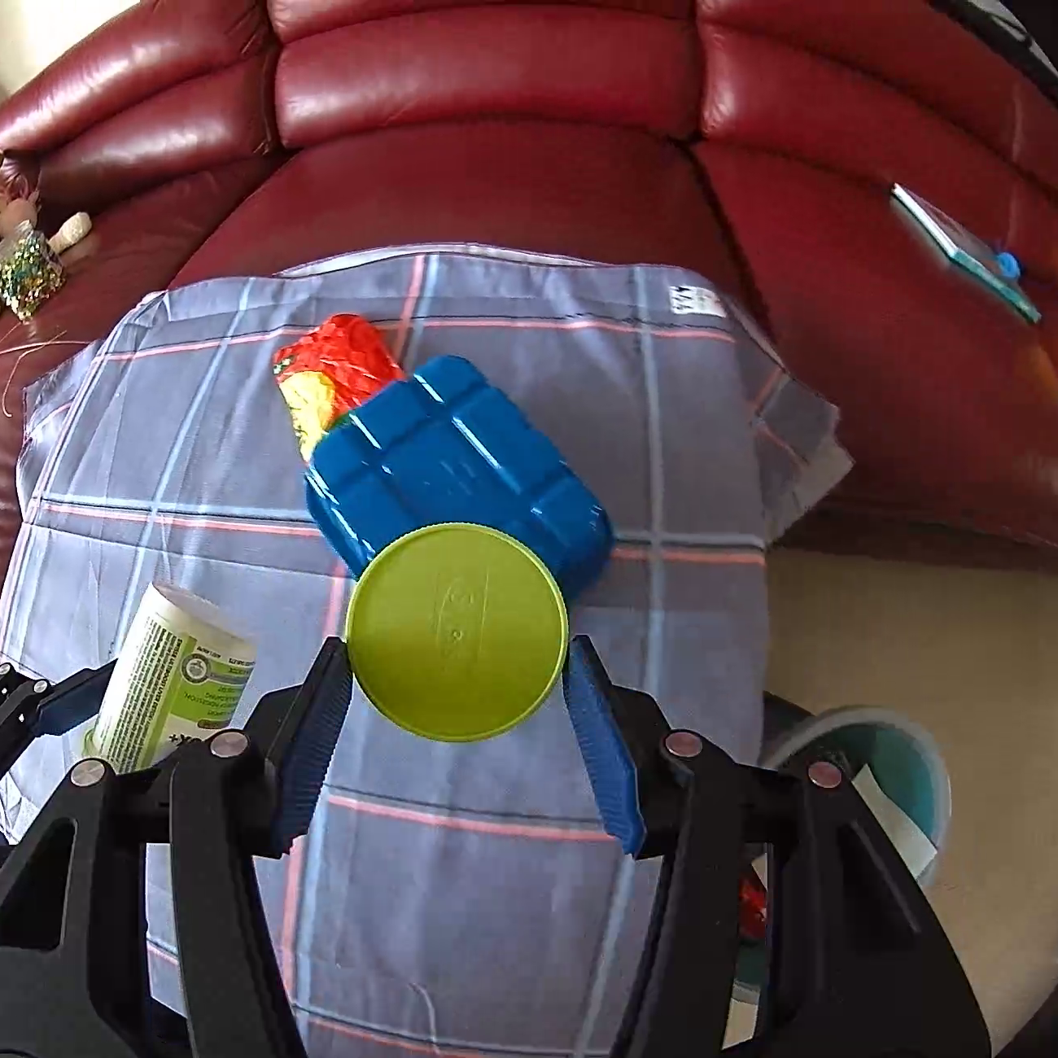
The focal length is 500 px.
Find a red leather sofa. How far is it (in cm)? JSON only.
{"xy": [467, 122], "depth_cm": 58.8}
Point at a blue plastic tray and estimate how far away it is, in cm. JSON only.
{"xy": [459, 463], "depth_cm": 22.1}
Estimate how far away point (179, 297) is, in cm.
40.8
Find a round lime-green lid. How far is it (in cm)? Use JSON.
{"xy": [459, 629], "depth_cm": 11.9}
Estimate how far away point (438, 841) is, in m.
0.218
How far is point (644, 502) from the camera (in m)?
0.269
